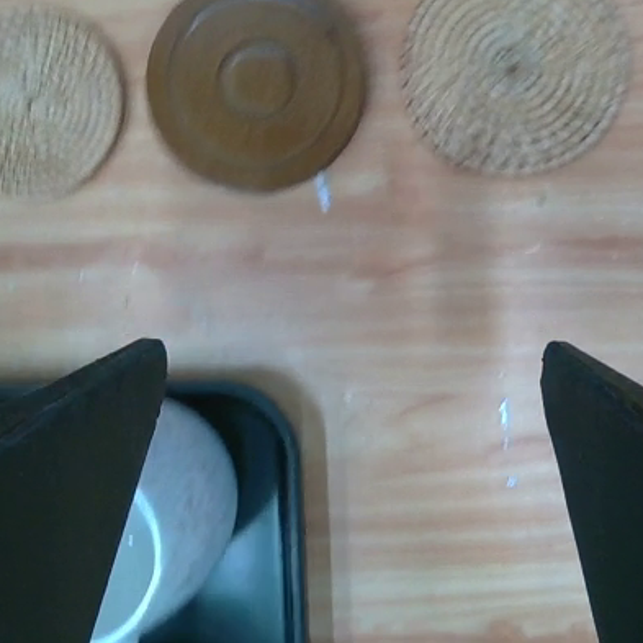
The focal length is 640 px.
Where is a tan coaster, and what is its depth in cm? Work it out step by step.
Position in the image: (516, 62)
Edges: (403, 63), (629, 63)
Apparent size = 629 − 403 = 226 px
Actual size ≈ 10.6 cm
Distance = focal length × actual size / apparent size = 640 × 10.6 / 226 = 30.0 cm
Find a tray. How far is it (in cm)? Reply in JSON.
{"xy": [242, 624], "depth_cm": 31.3}
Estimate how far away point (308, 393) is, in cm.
31.4
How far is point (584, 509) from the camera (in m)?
0.120
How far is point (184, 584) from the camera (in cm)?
24.5
